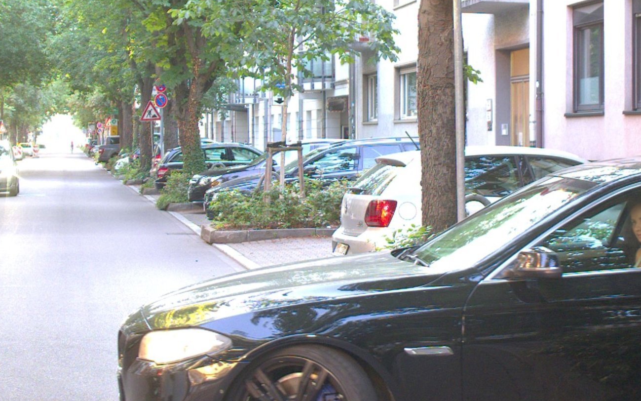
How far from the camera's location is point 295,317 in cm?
730

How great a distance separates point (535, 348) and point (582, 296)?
319mm

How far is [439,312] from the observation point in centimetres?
722

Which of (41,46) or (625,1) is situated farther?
(41,46)

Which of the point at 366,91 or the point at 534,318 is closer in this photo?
the point at 534,318

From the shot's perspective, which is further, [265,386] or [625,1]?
[625,1]

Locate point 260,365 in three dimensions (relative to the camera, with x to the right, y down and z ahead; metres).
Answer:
(-0.25, 0.69, 7.11)

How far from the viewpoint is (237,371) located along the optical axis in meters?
7.13

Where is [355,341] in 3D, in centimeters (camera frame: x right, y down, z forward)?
(15, 59, 714)

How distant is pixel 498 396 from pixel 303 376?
2.90 feet

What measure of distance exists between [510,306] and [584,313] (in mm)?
310

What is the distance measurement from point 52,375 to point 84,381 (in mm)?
404

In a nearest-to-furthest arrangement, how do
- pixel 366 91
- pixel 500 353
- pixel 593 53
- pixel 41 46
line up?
pixel 500 353 → pixel 593 53 → pixel 366 91 → pixel 41 46

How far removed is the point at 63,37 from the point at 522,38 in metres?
47.0

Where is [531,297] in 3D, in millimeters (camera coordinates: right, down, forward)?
(895, 406, 7217)

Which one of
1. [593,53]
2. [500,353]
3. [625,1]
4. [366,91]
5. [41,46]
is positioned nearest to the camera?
[500,353]

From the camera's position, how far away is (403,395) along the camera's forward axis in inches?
282

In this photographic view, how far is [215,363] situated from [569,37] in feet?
80.4

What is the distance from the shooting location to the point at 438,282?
289 inches

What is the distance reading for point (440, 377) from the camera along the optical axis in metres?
7.13

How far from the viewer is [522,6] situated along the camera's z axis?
110 feet

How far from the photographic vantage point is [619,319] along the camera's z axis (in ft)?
23.6

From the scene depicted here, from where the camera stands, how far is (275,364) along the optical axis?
7.16m
